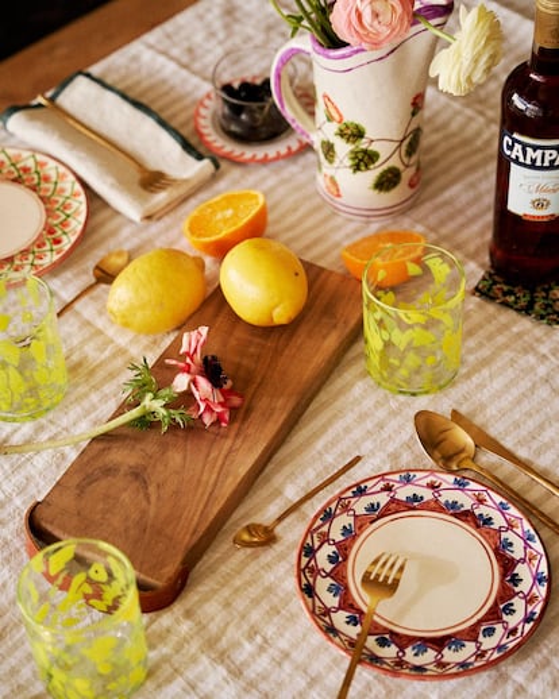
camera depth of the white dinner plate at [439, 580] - 121 cm
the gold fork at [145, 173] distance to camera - 155 cm
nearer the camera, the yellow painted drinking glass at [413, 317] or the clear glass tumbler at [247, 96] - the yellow painted drinking glass
